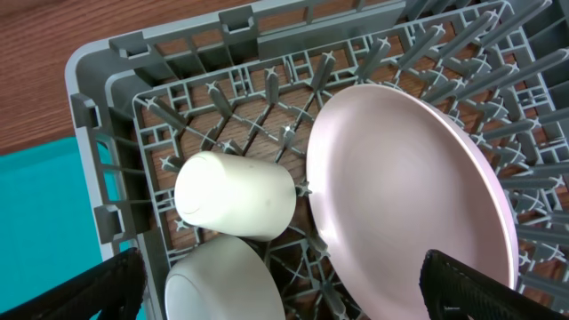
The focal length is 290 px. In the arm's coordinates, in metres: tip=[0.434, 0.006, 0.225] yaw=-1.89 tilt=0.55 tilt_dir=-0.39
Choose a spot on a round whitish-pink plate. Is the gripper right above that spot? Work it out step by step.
Round whitish-pink plate: pixel (407, 198)
Where the gripper would land: (275, 221)
Gap right in the picture ≈ 0.093 m
Gap up in the picture ≈ 0.020 m
Picture right, in the arm's axes = (cos(yaw), sin(yaw)) = (cos(-1.89), sin(-1.89)) = (-0.314, -0.949)
Picture up, in the arm's axes = (-sin(yaw), cos(yaw)) = (0.949, -0.314)
Move = gap right · picture right + gap up · picture up = 0.093 · (-0.314, -0.949) + 0.020 · (0.949, -0.314) = (-0.010, -0.095) m
Goal = tip + move = (0.434, 0.006) + (-0.010, -0.095) = (0.424, -0.089) m
Length of the move = √((-0.010)² + (-0.095)²) = 0.096 m
Lined up (within 0.02 m)? 0.096 ≥ 0.02, so no
